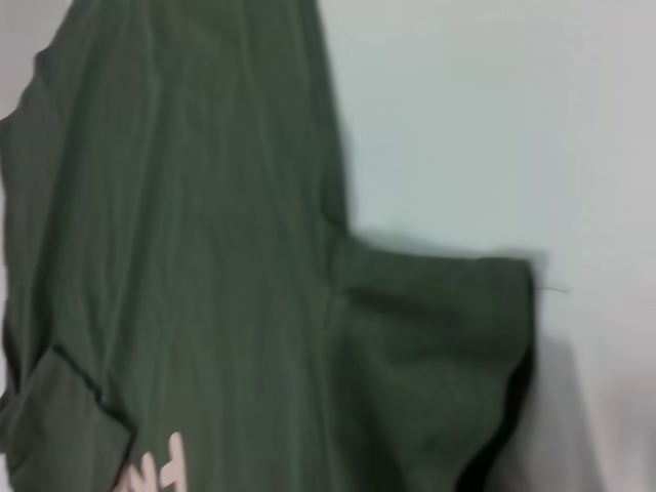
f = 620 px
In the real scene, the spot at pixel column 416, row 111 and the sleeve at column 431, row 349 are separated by 107 mm, point to point.
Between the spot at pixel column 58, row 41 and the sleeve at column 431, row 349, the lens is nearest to the sleeve at column 431, row 349.
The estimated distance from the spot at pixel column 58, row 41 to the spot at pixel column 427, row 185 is 531 mm.
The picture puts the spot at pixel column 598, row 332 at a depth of 206 mm.
